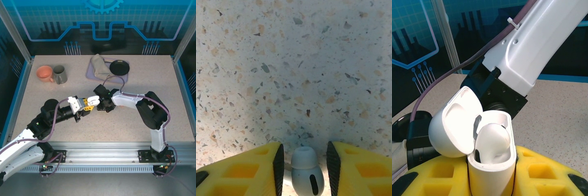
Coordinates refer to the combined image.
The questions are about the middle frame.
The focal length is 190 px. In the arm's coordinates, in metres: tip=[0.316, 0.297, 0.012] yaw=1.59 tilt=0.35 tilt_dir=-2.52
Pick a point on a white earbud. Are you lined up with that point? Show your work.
White earbud: at (306, 172)
Going straight down, the gripper lands at: (305, 151)
Error right in the picture ≈ 0.003 m
Error up in the picture ≈ -0.004 m
Picture right, in the arm's axes = (cos(yaw), sin(yaw)) = (cos(1.59), sin(1.59)) = (-0.019, 1.000)
Picture up, in the arm's axes = (-sin(yaw), cos(yaw)) = (-1.000, -0.019)
Move = error right × picture right + error up × picture up = 0.003 × (-0.019, 1.000) + (-0.004) × (-1.000, -0.019) = (0.004, 0.003) m
New position = tip + move = (0.316, 0.297) + (0.004, 0.003) = (0.320, 0.300) m
Length of the move = √(0.004² + 0.003²) = 0.005 m
Lined up (within 0.02 m)? 0.005 < 0.02, so yes
